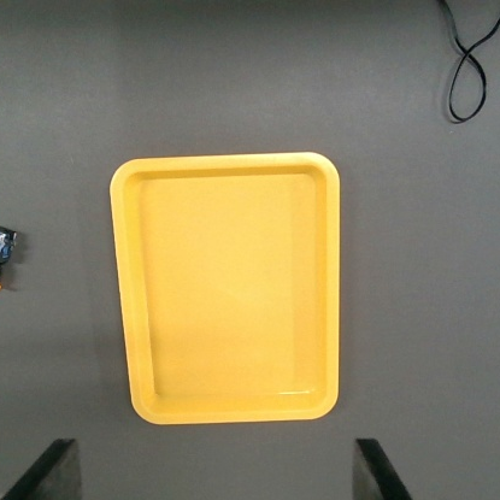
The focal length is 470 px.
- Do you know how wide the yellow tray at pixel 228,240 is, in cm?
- approx. 26.3 cm
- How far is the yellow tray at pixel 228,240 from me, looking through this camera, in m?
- approx. 0.577 m
